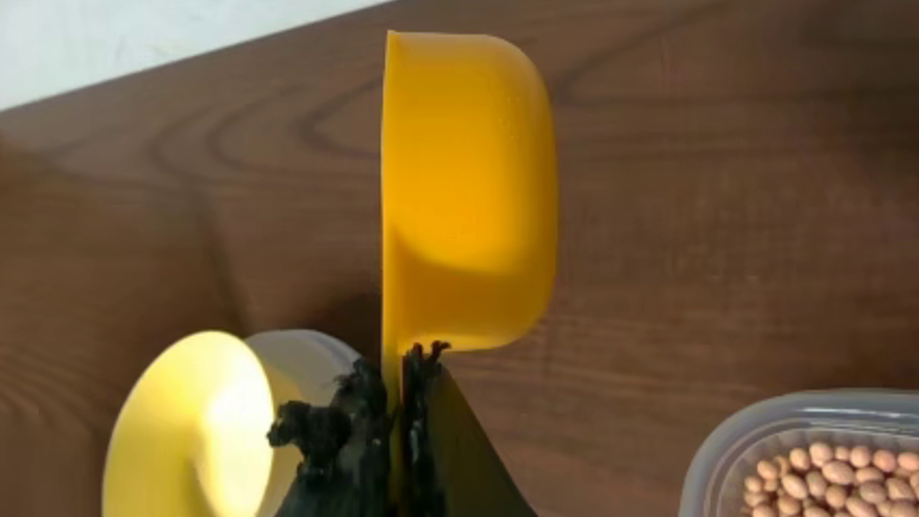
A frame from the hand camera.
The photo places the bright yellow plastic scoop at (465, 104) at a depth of 104 mm.
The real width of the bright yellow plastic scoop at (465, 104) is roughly 26 mm.
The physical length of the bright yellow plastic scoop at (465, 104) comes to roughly 48 mm.
